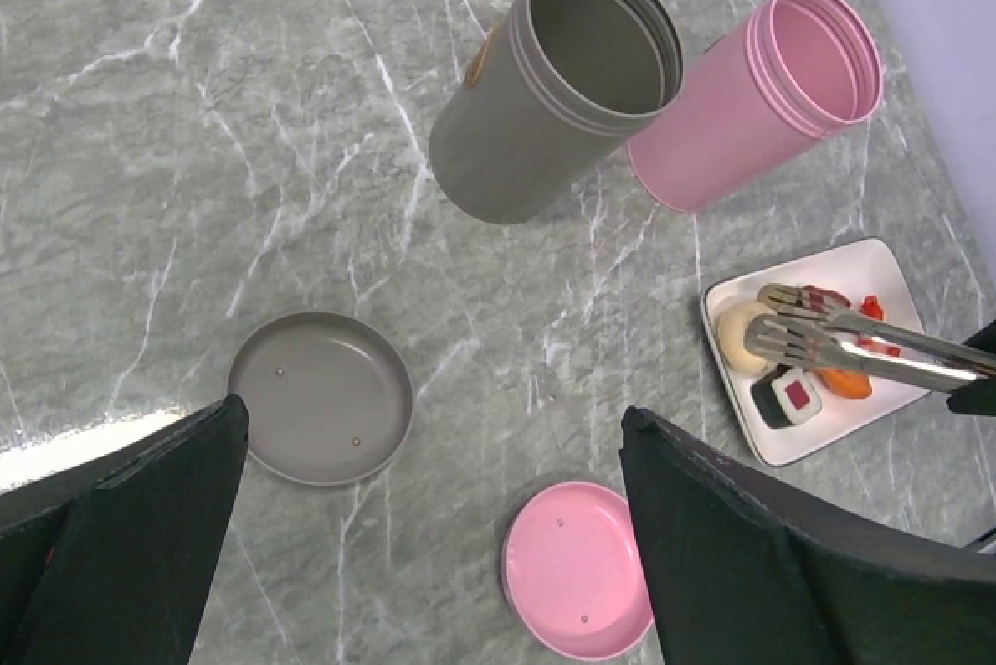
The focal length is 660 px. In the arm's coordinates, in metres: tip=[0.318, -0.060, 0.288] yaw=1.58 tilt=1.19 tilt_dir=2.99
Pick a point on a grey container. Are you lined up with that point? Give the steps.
Grey container: pixel (581, 64)
Going straight down, the gripper lands at: (291, 480)
Gap right in the picture ≈ 0.163 m
Gap up in the picture ≈ 0.278 m
Picture right, in the arm's axes = (cos(yaw), sin(yaw)) = (cos(1.58), sin(1.58)) = (-0.009, 1.000)
Picture up, in the arm's axes = (-sin(yaw), cos(yaw)) = (-1.000, -0.009)
Move = gap right * picture right + gap up * picture up = 0.163 * (-0.009, 1.000) + 0.278 * (-1.000, -0.009) = (-0.279, 0.160) m
Target = tip + move = (0.318, -0.060) + (-0.279, 0.160) = (0.039, 0.100) m
Distance to move = sqrt((-0.279)^2 + 0.160^2) = 0.322 m
Lined up (within 0.02 m)? 0.322 >= 0.02, so no
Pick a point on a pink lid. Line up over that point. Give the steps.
Pink lid: pixel (573, 580)
Going straight down, the gripper lands at: (291, 480)
Gap right in the picture ≈ 0.196 m
Gap up in the picture ≈ -0.058 m
Picture right, in the arm's axes = (cos(yaw), sin(yaw)) = (cos(1.58), sin(1.58)) = (-0.009, 1.000)
Picture up, in the arm's axes = (-sin(yaw), cos(yaw)) = (-1.000, -0.009)
Move = gap right * picture right + gap up * picture up = 0.196 * (-0.009, 1.000) + (-0.058) * (-1.000, -0.009) = (0.056, 0.197) m
Target = tip + move = (0.318, -0.060) + (0.056, 0.197) = (0.374, 0.137) m
Distance to move = sqrt(0.056^2 + 0.197^2) = 0.205 m
Lined up before moving (within 0.02 m)? 0.205 >= 0.02, so no
